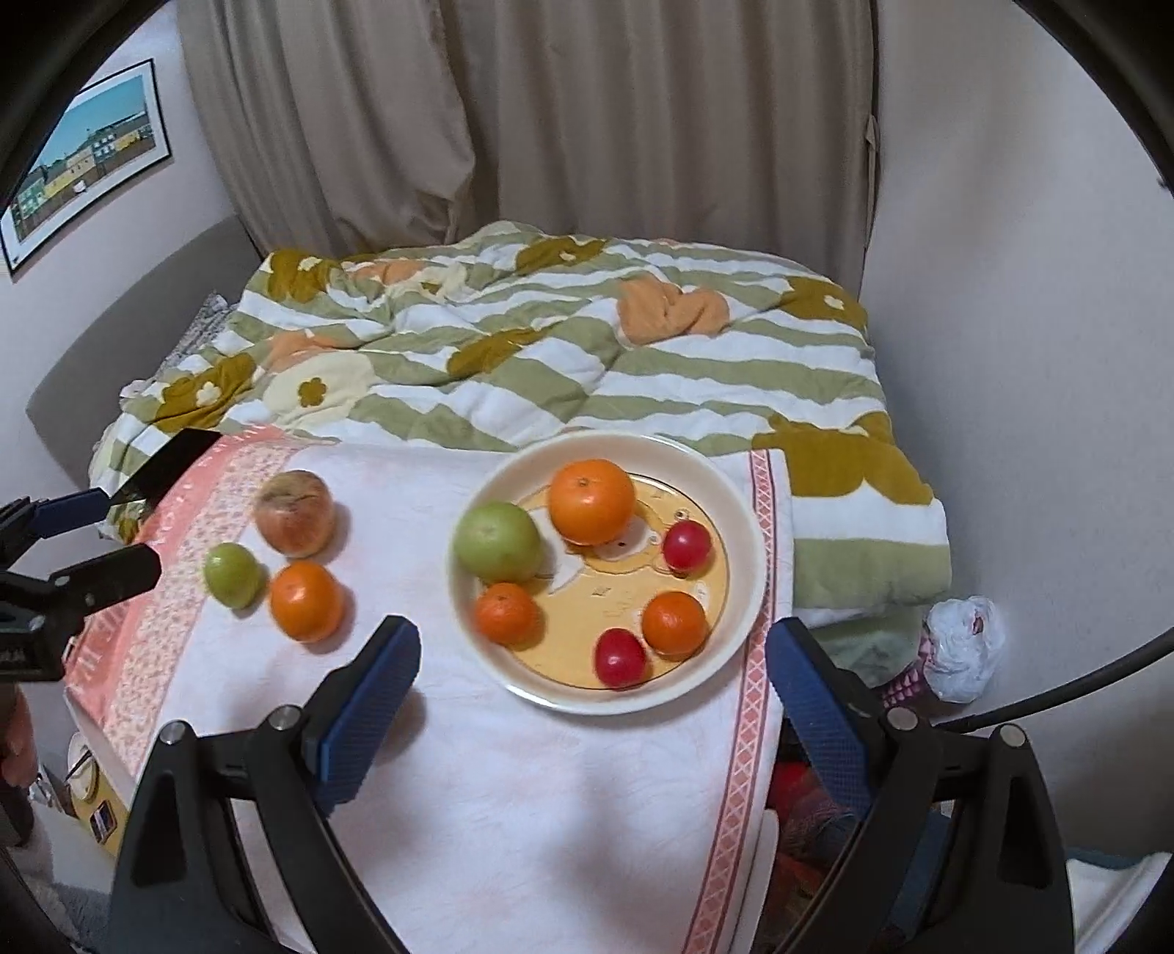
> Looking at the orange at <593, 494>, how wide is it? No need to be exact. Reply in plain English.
Around 55 mm, I'd say.
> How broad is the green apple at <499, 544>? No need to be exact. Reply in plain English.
That'd be about 56 mm.
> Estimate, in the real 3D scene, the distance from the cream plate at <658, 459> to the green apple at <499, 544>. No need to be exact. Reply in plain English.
135 mm
